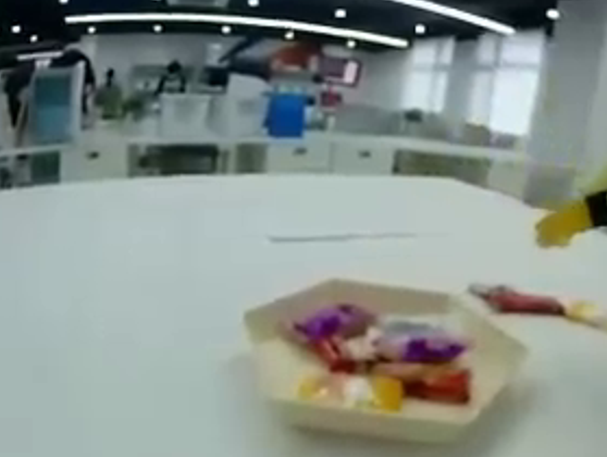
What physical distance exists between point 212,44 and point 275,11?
1.044 metres

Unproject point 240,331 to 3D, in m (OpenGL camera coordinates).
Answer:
(-0.058, -0.087, -0.396)

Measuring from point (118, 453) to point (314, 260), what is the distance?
1.258 feet

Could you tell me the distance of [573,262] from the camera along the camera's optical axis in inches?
25.12

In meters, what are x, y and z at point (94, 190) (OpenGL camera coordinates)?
(-0.504, 0.099, -1.009)

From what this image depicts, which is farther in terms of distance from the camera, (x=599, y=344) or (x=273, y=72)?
(x=273, y=72)

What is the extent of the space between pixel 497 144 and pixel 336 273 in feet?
15.195

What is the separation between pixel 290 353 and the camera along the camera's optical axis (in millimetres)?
350

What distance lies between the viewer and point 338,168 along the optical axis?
2660 millimetres

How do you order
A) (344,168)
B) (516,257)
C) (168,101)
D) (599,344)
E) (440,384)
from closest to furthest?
1. (440,384)
2. (599,344)
3. (516,257)
4. (168,101)
5. (344,168)

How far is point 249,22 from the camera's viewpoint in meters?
6.183

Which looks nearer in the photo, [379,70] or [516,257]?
[516,257]

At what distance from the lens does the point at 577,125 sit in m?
3.564

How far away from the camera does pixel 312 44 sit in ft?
19.695

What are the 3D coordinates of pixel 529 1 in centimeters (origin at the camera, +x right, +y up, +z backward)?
(231.9, 270.8, -435.8)

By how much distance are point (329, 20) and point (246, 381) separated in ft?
20.695

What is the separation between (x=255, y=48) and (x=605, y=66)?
4429 millimetres

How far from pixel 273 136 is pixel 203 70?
4102 mm

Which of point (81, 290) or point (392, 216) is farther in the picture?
point (392, 216)

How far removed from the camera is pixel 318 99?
5.489m

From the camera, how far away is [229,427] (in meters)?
0.271

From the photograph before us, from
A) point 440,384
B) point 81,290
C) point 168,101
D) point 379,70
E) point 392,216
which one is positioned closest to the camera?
point 440,384

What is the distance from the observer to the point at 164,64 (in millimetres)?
6399
